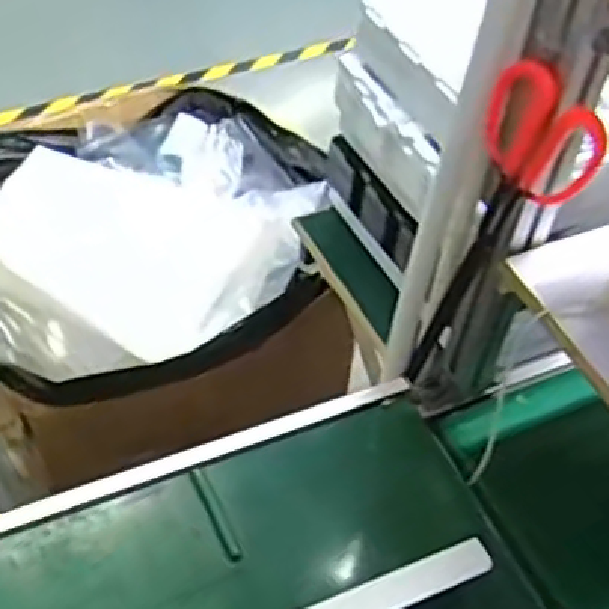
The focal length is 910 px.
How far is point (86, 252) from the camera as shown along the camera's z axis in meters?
1.32

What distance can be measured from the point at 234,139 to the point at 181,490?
79.5 centimetres

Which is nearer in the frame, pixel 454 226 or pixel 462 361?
pixel 454 226

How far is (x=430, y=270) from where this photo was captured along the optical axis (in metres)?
0.87

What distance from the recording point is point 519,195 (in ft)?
2.51

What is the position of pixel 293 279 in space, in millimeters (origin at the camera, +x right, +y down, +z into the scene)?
(-17, -33, 1313)

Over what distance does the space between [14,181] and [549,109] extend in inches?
32.91

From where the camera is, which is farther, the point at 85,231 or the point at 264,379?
the point at 85,231

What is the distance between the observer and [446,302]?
888 mm

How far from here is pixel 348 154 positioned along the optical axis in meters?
1.07

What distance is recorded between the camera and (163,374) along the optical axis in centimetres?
114.9

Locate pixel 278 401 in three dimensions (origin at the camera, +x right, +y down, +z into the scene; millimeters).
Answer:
(-35, 131, 1206)

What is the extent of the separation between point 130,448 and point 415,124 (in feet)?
1.80

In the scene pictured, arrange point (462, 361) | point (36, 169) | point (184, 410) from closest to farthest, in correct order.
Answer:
point (462, 361), point (184, 410), point (36, 169)

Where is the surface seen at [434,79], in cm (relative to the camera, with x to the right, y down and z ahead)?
(12.5, -21.4, 91.5)

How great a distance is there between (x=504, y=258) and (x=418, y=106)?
223 mm

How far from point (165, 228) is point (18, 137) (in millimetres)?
271

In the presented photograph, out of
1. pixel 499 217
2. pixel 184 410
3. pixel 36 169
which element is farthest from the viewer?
pixel 36 169

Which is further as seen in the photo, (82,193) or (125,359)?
(82,193)

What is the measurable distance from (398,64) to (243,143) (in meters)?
0.55

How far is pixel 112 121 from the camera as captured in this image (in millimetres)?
1493

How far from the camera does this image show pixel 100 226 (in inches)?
52.65

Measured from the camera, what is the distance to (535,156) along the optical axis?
0.74m
